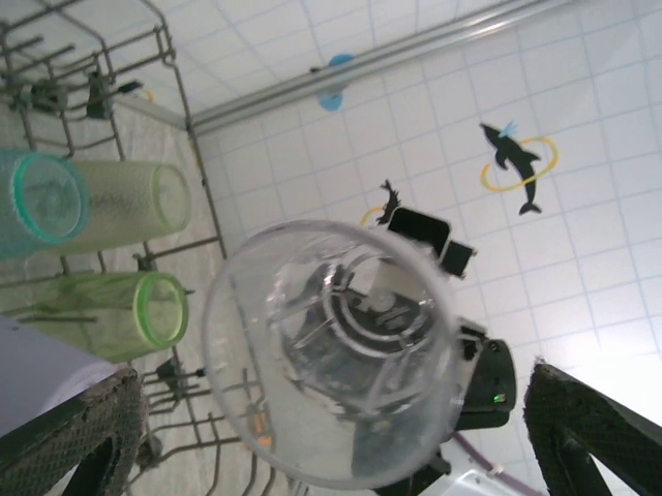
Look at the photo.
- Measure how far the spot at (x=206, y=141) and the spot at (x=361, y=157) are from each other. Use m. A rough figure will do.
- Best guess: 0.32 m.
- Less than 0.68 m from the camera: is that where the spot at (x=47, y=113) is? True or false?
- true
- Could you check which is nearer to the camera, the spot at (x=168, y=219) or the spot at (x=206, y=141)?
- Closer: the spot at (x=168, y=219)
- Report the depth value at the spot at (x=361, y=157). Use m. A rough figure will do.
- Close to 0.77 m.
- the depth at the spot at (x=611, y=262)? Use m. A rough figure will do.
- 0.71 m.
